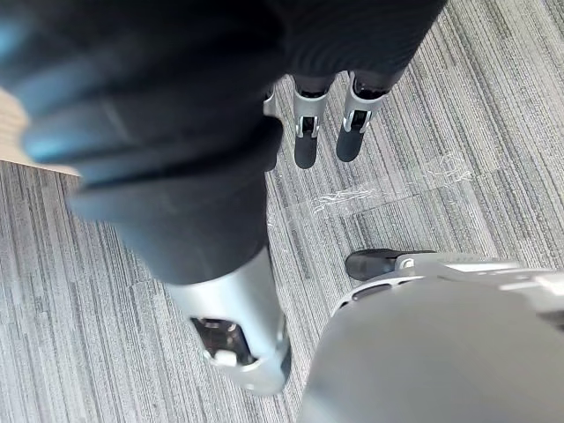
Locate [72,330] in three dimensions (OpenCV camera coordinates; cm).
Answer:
(-63.4, 34.3, 83.7)

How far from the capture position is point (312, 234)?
618 millimetres

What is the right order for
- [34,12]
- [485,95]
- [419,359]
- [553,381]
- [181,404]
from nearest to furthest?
[34,12], [553,381], [419,359], [485,95], [181,404]

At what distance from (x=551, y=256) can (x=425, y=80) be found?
420 millimetres

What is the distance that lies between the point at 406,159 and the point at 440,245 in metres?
0.191

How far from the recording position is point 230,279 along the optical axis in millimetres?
63

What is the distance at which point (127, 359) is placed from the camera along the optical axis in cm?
76.5

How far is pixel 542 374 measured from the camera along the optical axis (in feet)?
0.352

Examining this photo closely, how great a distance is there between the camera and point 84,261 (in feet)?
2.720

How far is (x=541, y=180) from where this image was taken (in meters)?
0.501

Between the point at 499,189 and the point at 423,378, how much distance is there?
22.03 inches

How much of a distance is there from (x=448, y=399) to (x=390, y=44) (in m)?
0.132

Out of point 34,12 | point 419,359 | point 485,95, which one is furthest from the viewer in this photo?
point 485,95

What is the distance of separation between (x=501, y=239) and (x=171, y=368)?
829mm

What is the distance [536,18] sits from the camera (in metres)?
0.505

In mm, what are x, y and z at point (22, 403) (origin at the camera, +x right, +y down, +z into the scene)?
(-887, 639, 913)

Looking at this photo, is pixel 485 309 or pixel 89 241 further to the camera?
pixel 89 241

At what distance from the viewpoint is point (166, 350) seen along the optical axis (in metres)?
0.724

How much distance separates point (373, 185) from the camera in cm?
58.3

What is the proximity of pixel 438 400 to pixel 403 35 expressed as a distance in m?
0.133

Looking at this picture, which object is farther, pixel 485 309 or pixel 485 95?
pixel 485 95

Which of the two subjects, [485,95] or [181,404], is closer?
[485,95]

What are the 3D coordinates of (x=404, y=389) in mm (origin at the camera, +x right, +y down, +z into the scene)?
(59, 76, 121)
